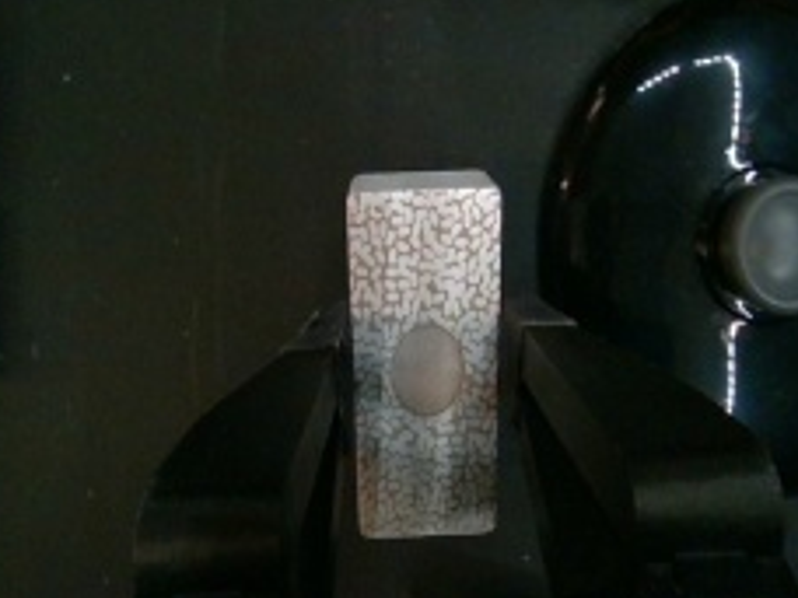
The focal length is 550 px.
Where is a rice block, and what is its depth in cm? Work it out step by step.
Location: (425, 354)
Edge pixels: (355, 354), (495, 354)
Span in the image = 495 - 355 = 140 px
Actual span ≈ 3.1 cm
Distance from the camera = focal length * actual span / span in the image = 550 * 3.1 / 140 = 12.2 cm
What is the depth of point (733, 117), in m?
0.163
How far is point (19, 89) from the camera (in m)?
0.202
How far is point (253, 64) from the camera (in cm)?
19.1
